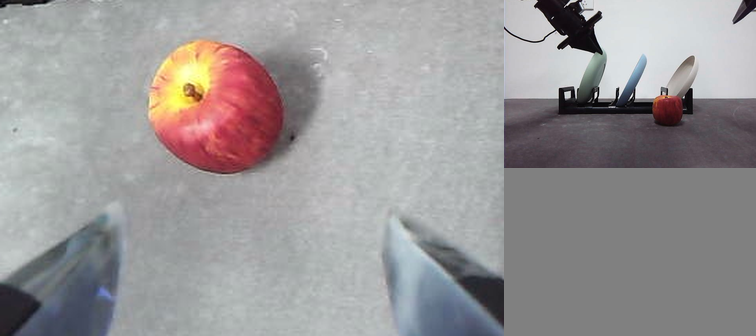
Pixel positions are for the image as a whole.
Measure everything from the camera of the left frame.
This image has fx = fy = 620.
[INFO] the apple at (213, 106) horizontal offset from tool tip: left 0.8 in
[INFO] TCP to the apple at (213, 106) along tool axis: 7.1 in
